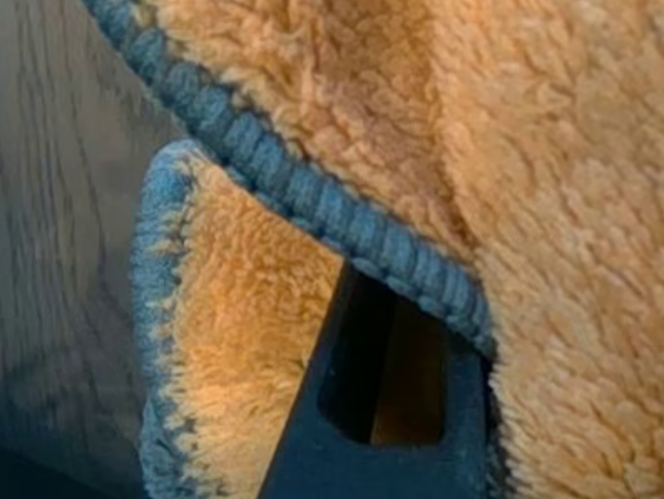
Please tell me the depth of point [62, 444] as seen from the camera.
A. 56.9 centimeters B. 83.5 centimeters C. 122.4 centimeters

A

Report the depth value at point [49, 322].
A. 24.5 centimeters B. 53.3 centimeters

B

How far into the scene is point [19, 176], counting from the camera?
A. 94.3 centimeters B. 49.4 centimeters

B

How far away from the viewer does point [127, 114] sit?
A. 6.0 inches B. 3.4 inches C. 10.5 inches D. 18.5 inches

D

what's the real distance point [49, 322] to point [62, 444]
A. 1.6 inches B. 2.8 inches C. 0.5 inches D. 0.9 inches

B

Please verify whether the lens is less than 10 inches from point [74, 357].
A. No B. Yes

A

